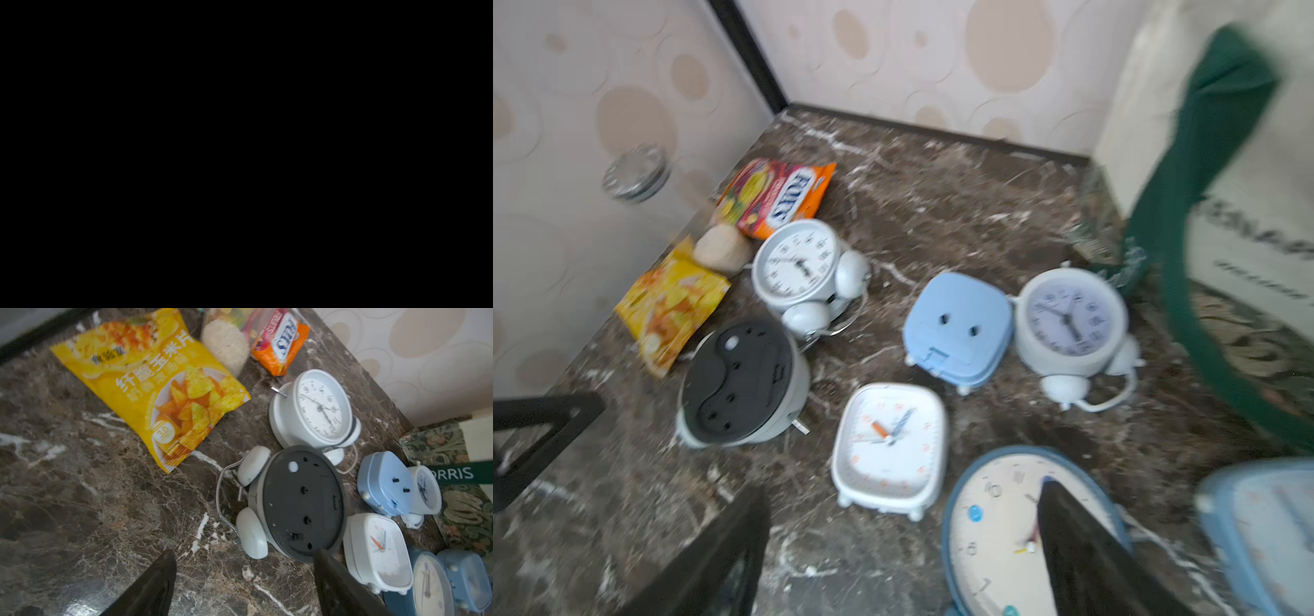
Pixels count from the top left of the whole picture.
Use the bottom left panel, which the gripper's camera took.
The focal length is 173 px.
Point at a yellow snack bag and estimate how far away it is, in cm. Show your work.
Position in the image: (152, 388)
Edges: (111, 409), (191, 336)
Span in pixels = √((191 - 111)² + (409 - 336)²) = 108 px
Actual span ≈ 10.7 cm
Depth = focal length · actual span / span in pixels = 173 · 10.7 / 108 = 17.1 cm
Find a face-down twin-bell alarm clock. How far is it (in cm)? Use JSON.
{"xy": [300, 502], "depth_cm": 18.4}
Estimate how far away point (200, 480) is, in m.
0.198
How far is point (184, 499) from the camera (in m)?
0.187
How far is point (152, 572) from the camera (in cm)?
7.5
